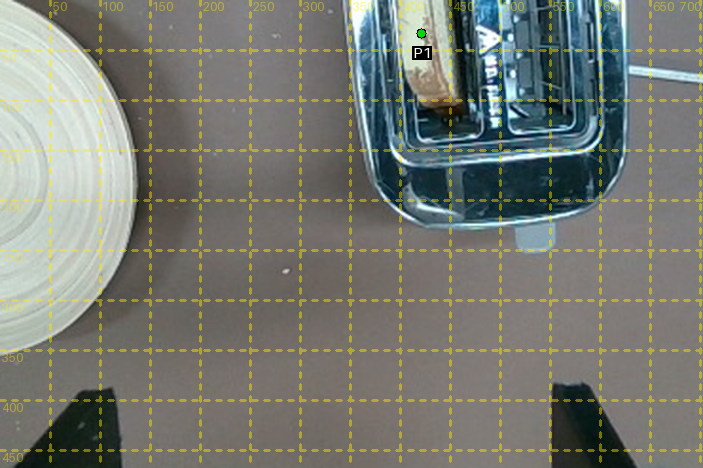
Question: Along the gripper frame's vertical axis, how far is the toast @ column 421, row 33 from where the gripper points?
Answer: up 8.5 centimeters

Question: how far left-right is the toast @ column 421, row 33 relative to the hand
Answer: right 3.3 centimeters

